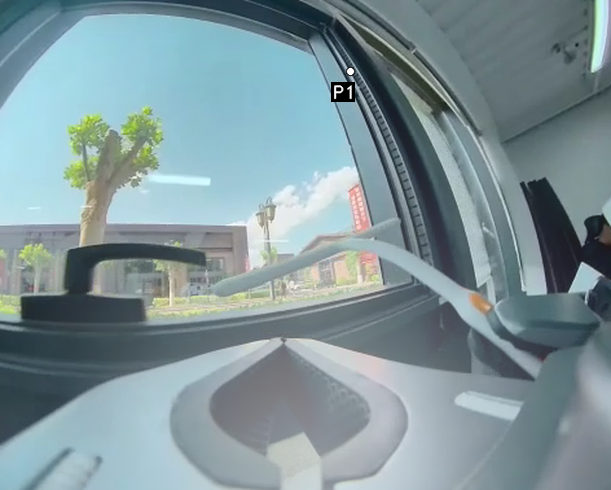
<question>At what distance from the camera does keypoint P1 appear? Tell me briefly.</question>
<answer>The depth is 34.7 cm.</answer>
